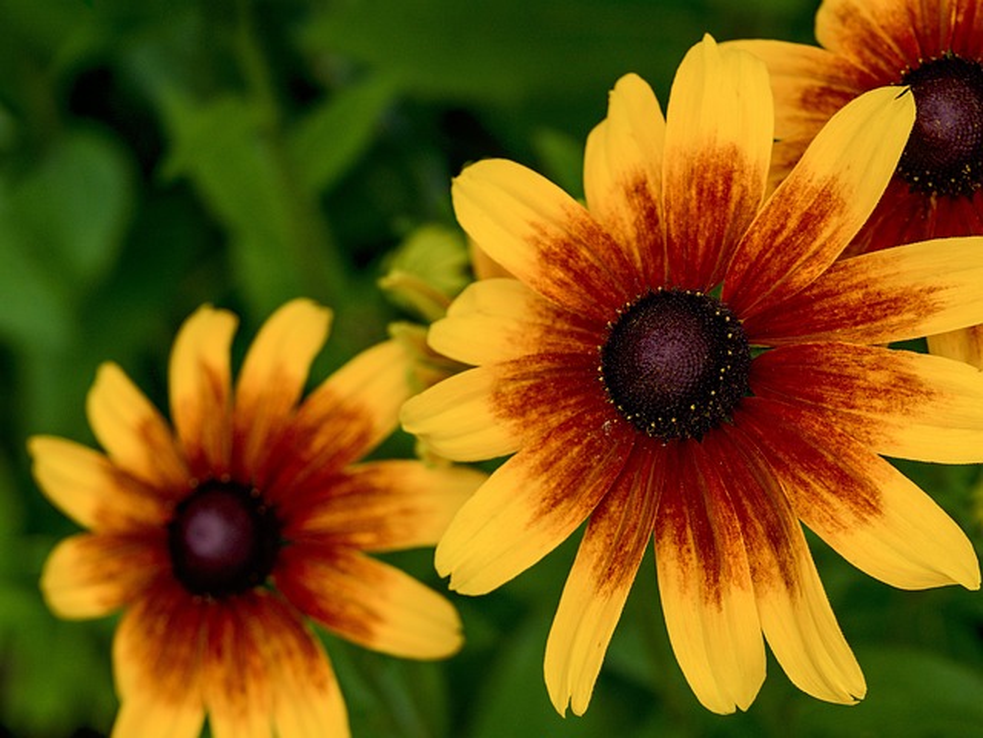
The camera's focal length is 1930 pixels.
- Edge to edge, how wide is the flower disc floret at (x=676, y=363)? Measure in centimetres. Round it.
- 2 centimetres
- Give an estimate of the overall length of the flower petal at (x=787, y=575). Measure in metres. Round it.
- 0.04 metres
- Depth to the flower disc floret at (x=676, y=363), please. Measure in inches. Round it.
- 9 inches
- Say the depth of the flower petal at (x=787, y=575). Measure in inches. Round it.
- 9 inches
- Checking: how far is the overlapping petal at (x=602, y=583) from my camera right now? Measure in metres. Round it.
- 0.23 metres
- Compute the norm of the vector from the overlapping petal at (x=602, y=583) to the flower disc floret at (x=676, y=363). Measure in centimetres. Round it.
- 3 centimetres
